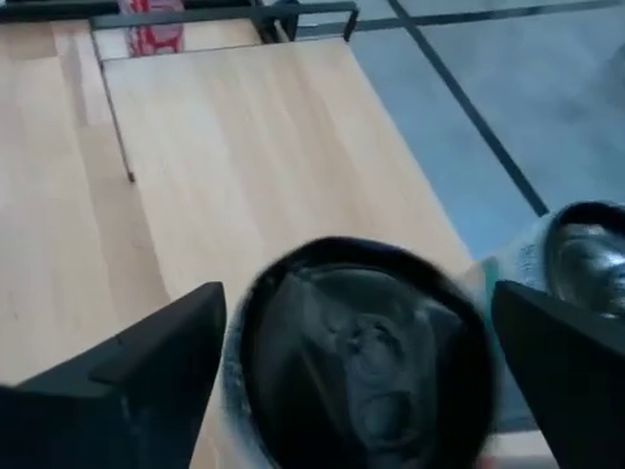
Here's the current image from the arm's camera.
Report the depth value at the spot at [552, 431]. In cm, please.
It's 8.4cm away.

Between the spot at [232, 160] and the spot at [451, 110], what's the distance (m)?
It comes to 1.707m.

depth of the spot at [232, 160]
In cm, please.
28.5cm.

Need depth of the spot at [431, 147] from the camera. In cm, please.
That's 165.8cm.

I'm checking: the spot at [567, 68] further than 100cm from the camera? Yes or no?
yes

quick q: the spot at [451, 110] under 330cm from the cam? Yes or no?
yes

